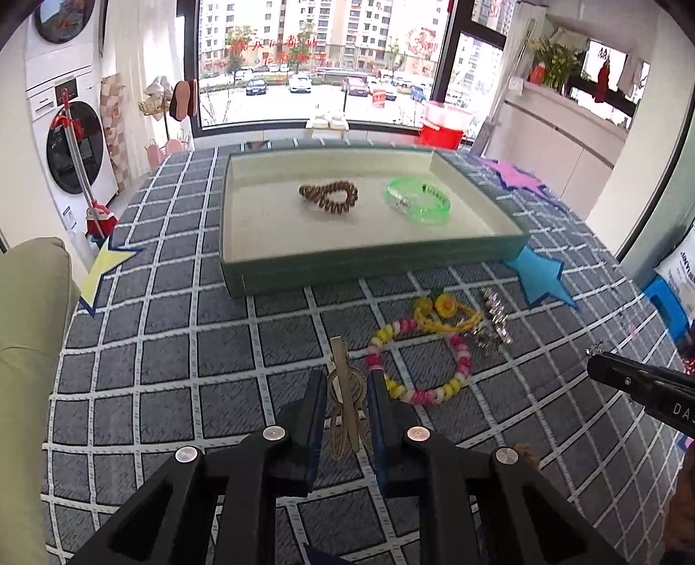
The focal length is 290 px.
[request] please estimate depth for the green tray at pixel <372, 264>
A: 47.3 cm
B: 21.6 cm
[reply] B
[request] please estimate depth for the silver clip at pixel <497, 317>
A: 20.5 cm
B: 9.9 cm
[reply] A
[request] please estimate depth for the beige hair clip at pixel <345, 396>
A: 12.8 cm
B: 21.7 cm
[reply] A
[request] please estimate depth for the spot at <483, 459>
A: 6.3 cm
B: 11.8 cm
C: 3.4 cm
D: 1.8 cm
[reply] A
